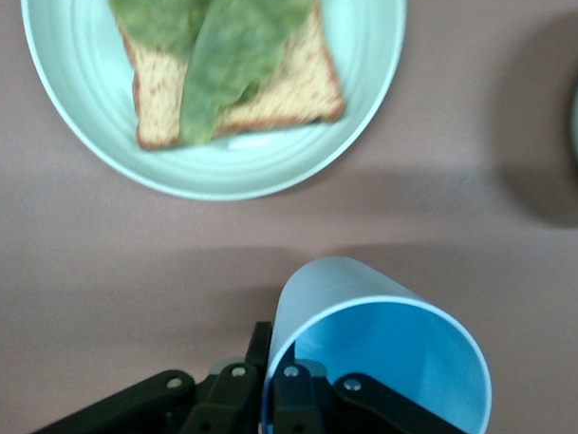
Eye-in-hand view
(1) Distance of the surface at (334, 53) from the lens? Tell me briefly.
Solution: Measured from the camera, the surface at (334, 53) is 21.6 cm away.
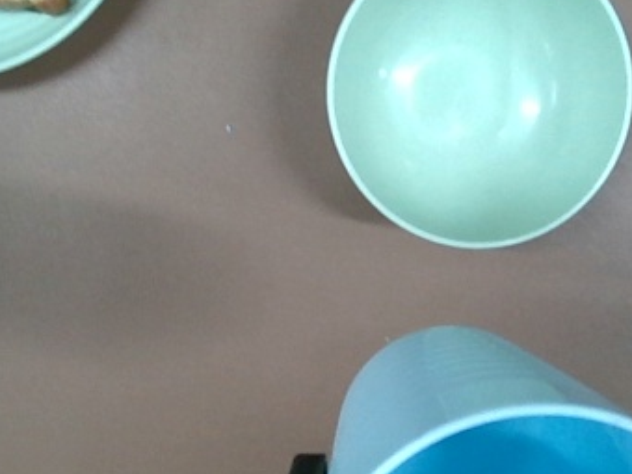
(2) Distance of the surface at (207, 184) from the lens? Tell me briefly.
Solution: Measured from the camera, the surface at (207, 184) is 36.7 cm away.
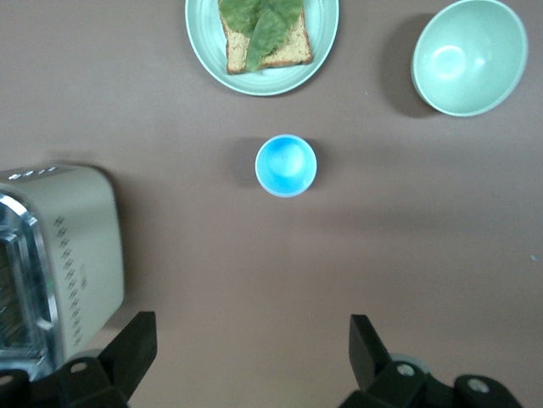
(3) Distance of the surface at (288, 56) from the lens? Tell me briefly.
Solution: Measured from the camera, the surface at (288, 56) is 43.5 cm away.
